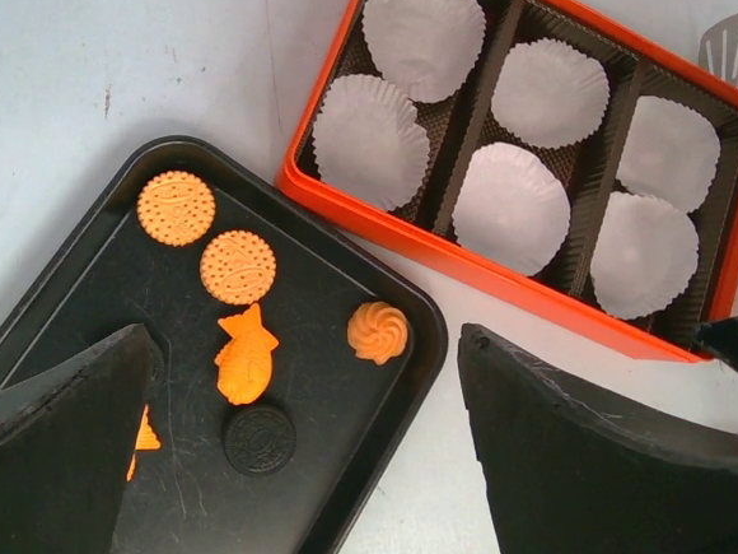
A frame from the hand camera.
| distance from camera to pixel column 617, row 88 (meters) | 0.417 |
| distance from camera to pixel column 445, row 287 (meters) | 0.401 |
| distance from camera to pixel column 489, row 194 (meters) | 0.397 |
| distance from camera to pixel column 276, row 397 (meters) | 0.355 |
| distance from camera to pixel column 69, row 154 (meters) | 0.331 |
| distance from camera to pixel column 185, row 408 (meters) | 0.337 |
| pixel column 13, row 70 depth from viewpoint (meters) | 0.325 |
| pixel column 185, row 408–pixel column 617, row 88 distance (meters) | 0.379 |
